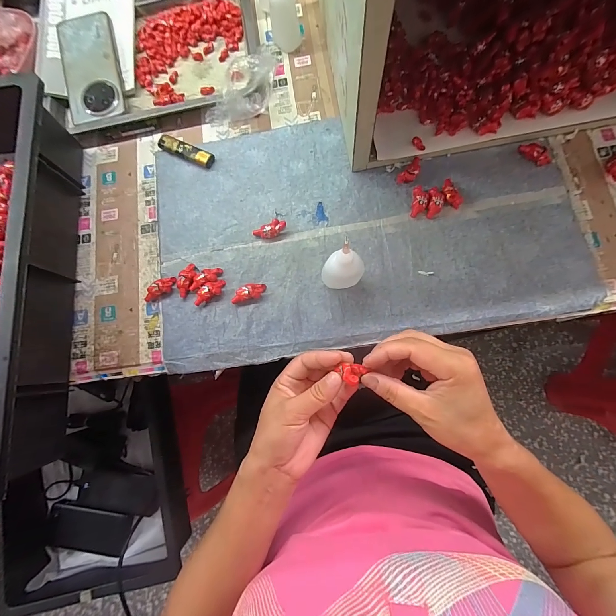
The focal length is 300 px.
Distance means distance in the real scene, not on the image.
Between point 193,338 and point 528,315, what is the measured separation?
0.382 metres

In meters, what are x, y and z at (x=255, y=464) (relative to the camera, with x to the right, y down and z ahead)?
(-0.049, 0.145, 0.274)

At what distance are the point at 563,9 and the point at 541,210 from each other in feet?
0.742

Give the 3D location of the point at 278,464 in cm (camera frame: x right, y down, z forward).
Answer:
(-2.7, 14.4, 27.3)

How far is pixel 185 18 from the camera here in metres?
0.429

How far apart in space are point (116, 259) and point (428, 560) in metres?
0.451

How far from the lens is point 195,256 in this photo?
0.376 metres

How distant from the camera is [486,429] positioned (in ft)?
0.753

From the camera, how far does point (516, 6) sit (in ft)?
1.186

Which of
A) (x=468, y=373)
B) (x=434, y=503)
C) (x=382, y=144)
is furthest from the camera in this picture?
(x=382, y=144)

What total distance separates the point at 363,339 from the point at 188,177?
12.25 inches

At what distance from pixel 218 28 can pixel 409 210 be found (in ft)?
1.267

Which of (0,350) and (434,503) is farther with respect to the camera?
(434,503)

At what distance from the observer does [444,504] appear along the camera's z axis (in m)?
0.336

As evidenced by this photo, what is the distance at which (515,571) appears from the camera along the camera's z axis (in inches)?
8.64

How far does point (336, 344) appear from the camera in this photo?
0.344m

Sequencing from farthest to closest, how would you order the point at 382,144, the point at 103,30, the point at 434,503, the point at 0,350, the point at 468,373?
the point at 103,30 → the point at 382,144 → the point at 434,503 → the point at 0,350 → the point at 468,373

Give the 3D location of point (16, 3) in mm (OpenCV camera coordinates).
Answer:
(-472, -493, 480)

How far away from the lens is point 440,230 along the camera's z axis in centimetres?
35.6

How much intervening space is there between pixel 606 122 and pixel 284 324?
0.458 m

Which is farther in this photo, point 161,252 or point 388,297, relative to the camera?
point 161,252

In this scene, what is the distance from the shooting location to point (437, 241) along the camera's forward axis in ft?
1.161

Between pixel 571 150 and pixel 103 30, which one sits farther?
pixel 103 30
